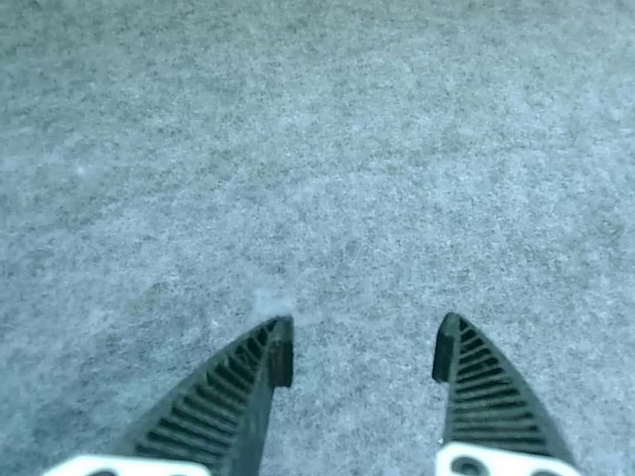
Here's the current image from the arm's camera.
### How much more remote from the camera is point column 295, row 47 than point column 366, row 289? Tell me briefly.
2.1 inches behind.

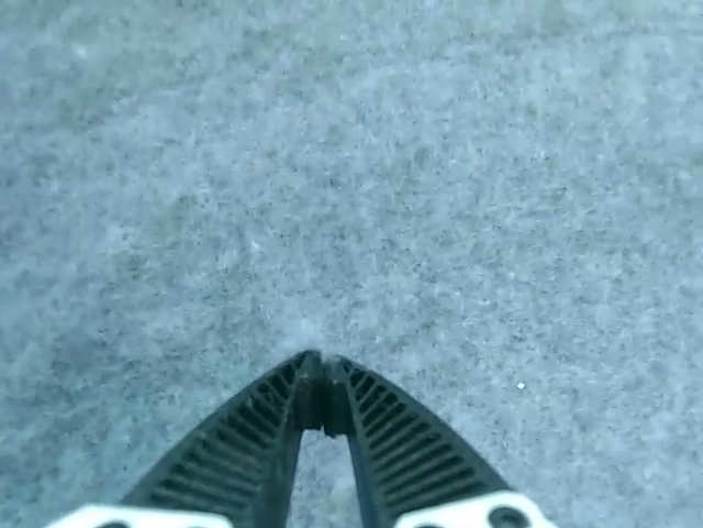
### How much more remote from the camera is point column 428, row 20 than point column 397, row 273? Tell me briefly.
0.9 inches behind.

